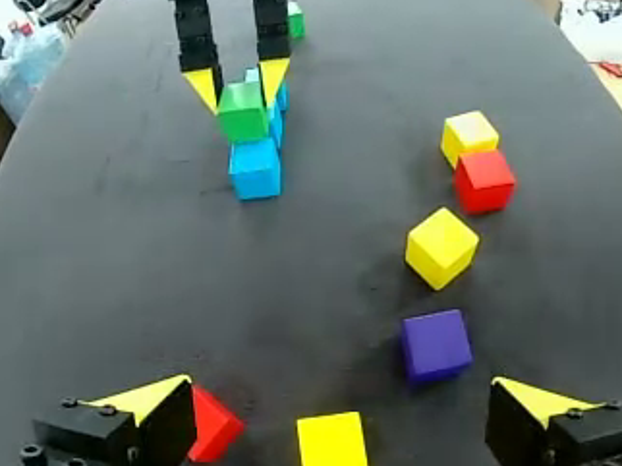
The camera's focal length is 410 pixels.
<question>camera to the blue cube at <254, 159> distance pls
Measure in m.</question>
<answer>0.267 metres</answer>
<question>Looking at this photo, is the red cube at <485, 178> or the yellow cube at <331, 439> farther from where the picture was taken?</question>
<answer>the red cube</answer>
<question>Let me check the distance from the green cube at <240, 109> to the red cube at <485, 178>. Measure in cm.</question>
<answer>16.3 centimetres</answer>
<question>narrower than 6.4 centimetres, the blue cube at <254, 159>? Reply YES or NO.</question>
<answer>YES</answer>
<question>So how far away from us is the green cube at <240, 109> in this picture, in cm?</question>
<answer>24.8 centimetres</answer>
